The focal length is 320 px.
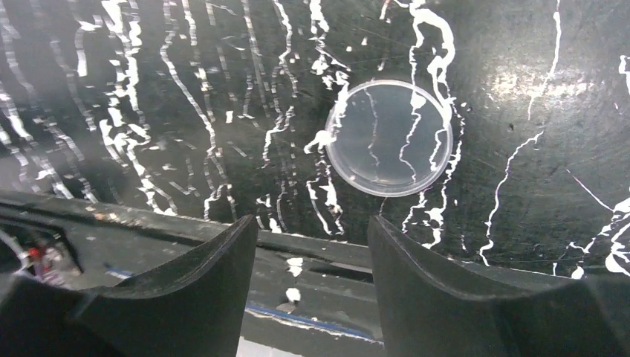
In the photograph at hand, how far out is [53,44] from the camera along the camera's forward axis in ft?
0.72

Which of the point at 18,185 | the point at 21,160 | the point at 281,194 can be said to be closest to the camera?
the point at 281,194

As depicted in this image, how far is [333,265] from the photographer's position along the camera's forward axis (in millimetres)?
247

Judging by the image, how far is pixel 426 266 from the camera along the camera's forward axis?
0.286 feet

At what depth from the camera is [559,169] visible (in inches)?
6.12

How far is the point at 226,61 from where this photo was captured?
0.18 meters

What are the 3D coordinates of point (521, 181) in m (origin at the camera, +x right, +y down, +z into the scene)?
(0.106, 0.000, 0.164)

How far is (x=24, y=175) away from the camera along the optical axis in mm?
321

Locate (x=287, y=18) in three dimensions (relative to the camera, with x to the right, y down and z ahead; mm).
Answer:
(-14, -82, 161)

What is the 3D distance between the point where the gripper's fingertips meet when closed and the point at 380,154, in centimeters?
6.2

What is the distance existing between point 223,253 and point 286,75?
0.373 feet

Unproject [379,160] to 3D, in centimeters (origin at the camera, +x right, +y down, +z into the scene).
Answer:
(3.7, -1.2, 18.5)

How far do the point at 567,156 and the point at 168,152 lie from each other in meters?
0.24

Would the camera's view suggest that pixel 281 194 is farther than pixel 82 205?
No

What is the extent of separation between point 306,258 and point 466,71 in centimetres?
17.1

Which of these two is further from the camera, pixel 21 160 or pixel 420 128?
pixel 21 160

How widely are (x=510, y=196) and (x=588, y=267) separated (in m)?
0.06

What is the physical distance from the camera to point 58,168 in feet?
0.97

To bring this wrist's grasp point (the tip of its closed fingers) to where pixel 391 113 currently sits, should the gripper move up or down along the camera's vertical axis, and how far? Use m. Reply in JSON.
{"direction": "up", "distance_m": 0.056}

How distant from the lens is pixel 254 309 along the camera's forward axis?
0.999 ft

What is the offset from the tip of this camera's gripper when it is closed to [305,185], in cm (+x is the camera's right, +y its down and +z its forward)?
(-0.5, -1.7, 6.2)

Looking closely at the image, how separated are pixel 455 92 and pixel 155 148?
20.7cm

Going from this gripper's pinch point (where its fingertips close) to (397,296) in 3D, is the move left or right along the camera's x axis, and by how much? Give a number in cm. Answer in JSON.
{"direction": "right", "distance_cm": 2.6}

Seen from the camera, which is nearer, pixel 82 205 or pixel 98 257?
pixel 82 205

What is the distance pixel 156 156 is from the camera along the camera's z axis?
244mm

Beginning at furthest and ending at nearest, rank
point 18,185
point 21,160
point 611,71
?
1. point 18,185
2. point 21,160
3. point 611,71

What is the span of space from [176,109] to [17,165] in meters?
0.23
